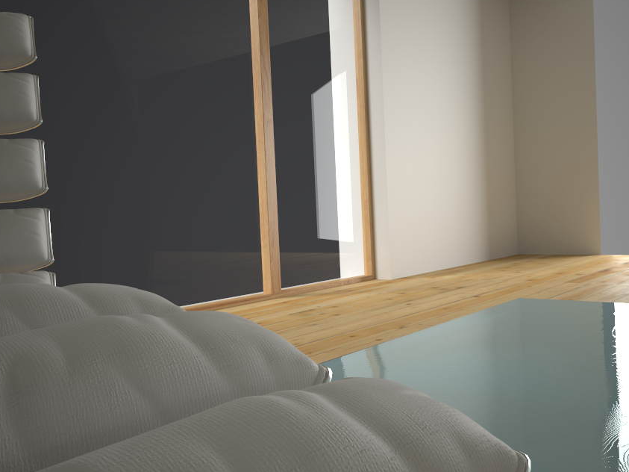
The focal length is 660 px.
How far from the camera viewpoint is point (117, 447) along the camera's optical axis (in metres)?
0.28

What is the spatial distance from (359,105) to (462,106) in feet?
3.93

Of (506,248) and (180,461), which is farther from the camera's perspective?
(506,248)

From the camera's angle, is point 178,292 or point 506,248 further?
point 506,248

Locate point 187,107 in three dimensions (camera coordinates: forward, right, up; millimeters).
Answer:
(3315, -631, 638)

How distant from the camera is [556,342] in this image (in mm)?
2236

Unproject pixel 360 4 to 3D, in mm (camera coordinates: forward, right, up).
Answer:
(4411, 305, 1546)

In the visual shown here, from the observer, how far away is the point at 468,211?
5293mm

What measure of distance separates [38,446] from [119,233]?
2775 mm

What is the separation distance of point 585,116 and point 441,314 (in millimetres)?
3450

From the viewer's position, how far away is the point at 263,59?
3.70 m

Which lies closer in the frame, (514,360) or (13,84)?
(13,84)

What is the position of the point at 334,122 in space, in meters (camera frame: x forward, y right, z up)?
(4.21, 0.13, 0.72)

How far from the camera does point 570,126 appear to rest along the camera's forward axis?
5.65 m

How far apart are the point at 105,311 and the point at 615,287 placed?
11.4 feet

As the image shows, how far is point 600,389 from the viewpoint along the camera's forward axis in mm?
1663

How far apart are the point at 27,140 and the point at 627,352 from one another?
1.79 meters

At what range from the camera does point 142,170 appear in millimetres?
3107

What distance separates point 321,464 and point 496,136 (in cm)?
573

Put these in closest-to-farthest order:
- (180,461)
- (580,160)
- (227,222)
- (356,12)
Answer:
(180,461), (227,222), (356,12), (580,160)

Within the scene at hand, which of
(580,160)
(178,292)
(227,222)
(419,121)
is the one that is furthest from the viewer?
(580,160)

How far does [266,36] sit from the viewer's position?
12.2 ft

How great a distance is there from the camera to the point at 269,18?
12.4ft
